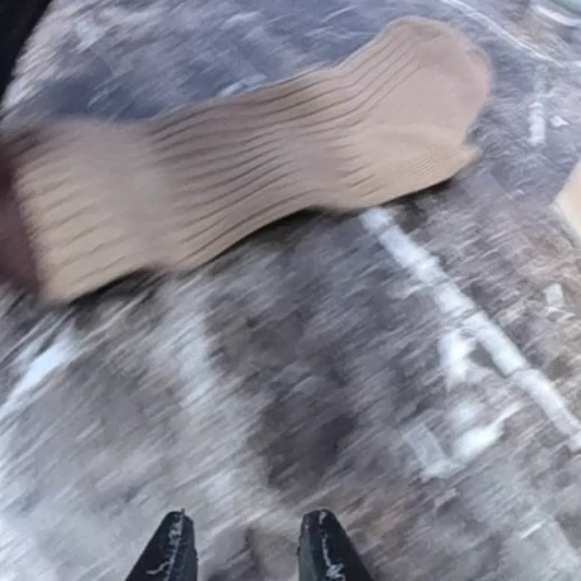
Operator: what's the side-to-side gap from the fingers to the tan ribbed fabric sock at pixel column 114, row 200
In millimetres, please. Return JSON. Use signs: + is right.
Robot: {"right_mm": -45}
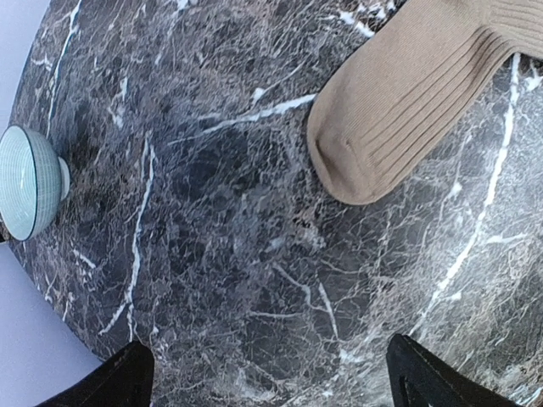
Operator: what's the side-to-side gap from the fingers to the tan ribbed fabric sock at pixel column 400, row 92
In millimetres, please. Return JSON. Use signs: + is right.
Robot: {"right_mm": 79}
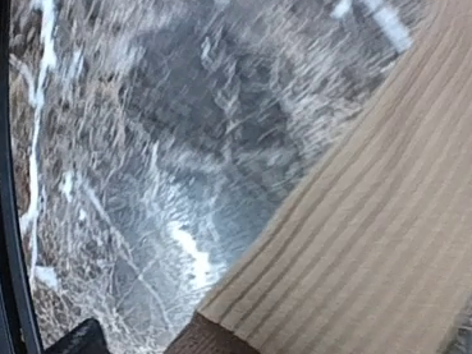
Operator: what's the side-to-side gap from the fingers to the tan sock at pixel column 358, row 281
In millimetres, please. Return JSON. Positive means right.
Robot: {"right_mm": 22}
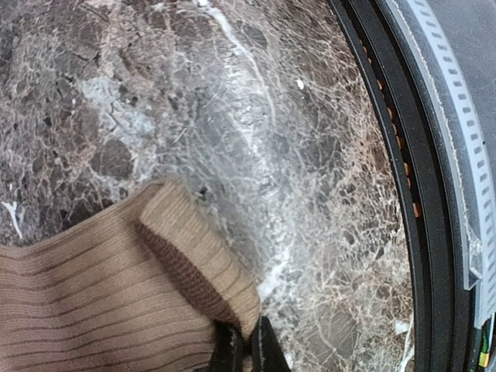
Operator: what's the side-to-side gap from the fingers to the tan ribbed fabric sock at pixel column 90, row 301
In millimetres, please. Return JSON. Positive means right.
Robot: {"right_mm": -61}
